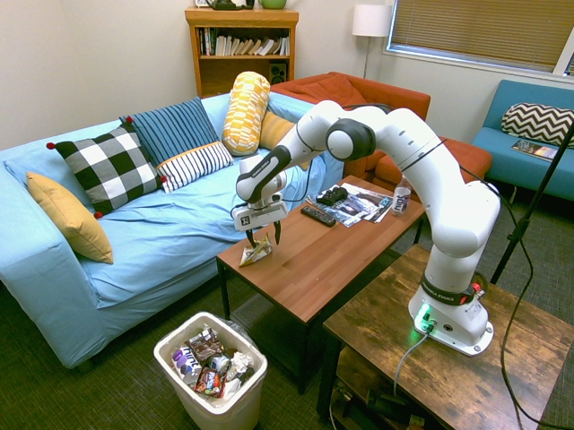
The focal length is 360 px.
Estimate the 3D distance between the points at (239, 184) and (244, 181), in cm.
2.5
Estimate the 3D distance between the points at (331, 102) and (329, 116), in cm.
4.2
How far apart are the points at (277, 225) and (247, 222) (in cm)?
12.1
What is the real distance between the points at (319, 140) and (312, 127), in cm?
3.8
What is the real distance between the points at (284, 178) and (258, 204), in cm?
14.0
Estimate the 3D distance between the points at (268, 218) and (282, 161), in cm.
34.3
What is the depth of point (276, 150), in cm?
99.3
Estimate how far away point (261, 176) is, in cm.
104.9
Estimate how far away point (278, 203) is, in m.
1.282
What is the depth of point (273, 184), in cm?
113.5
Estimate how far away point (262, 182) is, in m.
1.053
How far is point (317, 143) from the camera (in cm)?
95.4
